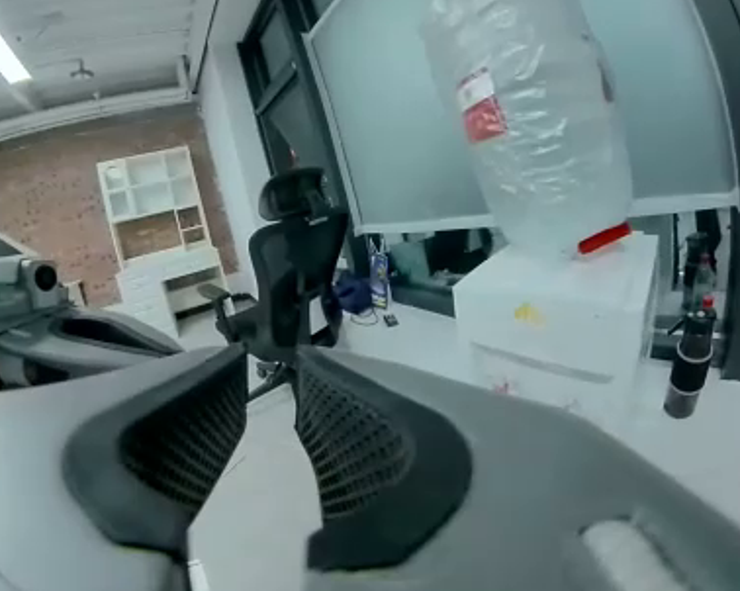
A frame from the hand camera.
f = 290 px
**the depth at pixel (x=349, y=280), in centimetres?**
165.3 centimetres

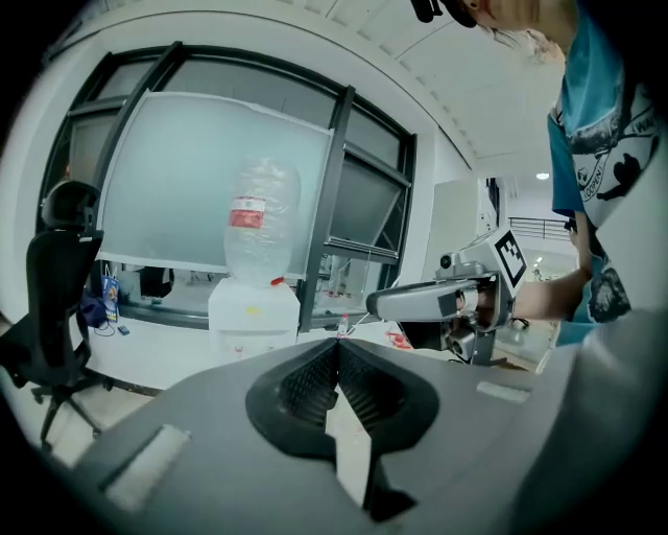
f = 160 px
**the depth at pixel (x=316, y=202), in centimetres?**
111.1 centimetres

